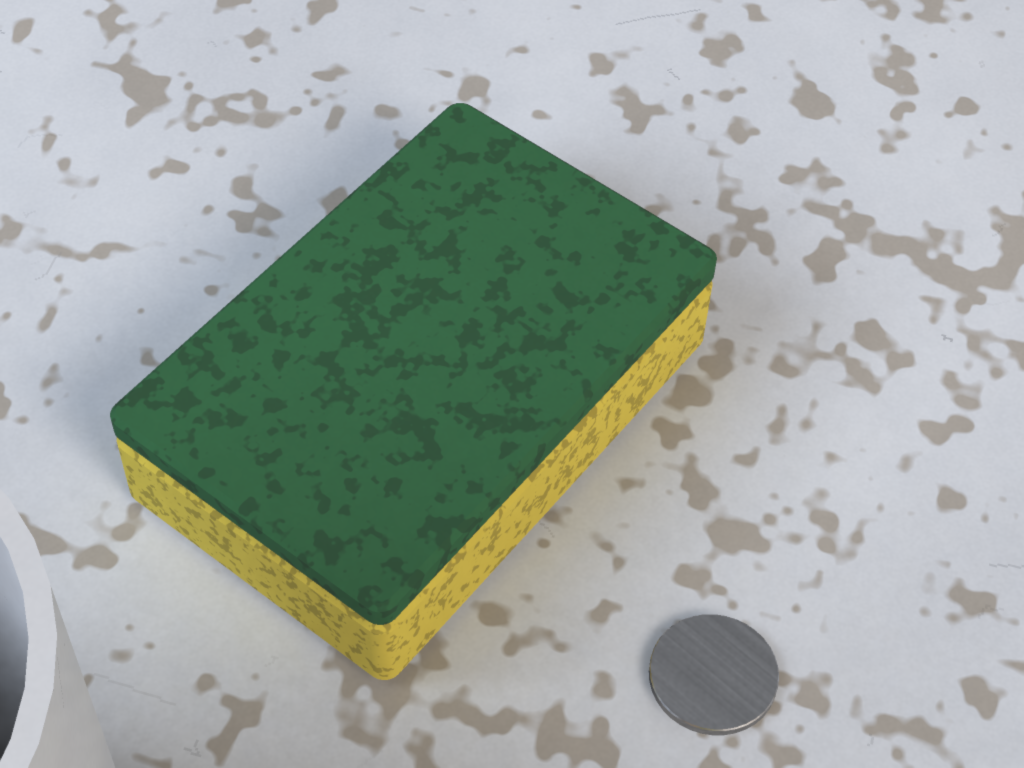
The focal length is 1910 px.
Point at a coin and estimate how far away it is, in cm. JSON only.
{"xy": [713, 674], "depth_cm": 30.5}
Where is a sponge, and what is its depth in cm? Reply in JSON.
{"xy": [415, 383], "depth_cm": 30.8}
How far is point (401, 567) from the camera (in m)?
0.29
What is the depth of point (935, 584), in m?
0.32
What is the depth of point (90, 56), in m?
0.38
